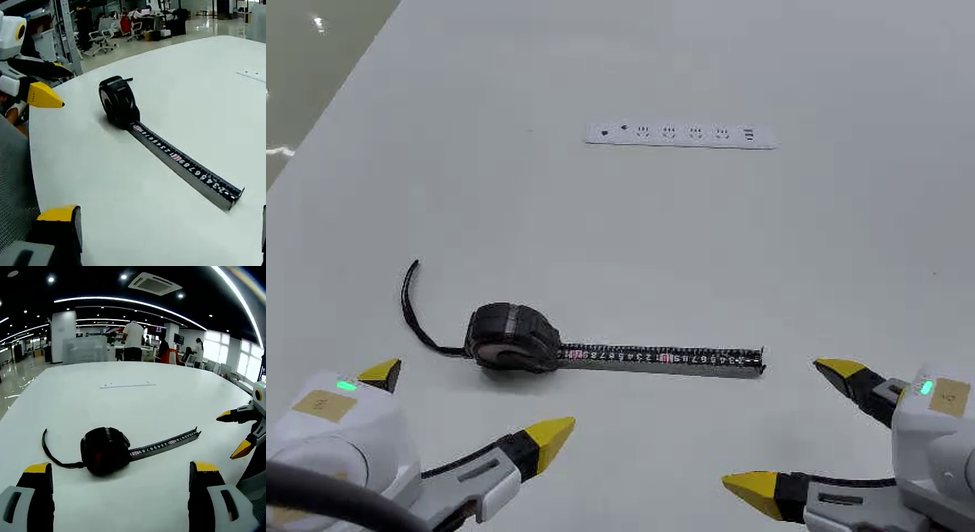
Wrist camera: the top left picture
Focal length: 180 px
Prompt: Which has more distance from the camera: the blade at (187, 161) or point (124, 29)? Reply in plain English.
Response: It would be point (124, 29).

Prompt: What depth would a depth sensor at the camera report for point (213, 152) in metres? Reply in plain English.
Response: About 0.245 m from the camera.

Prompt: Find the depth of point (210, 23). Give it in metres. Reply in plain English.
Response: The depth is 4.551 m.

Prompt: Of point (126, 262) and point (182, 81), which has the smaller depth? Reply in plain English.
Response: I'd say point (126, 262).

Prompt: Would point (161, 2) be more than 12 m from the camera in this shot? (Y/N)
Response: N

